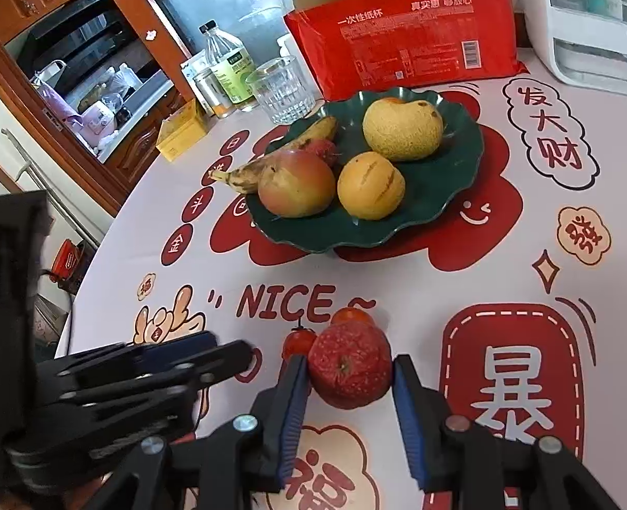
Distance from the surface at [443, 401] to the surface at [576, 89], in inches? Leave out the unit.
17.1
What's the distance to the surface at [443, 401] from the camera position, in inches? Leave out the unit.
3.3
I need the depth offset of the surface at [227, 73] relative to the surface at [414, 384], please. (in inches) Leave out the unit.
15.4
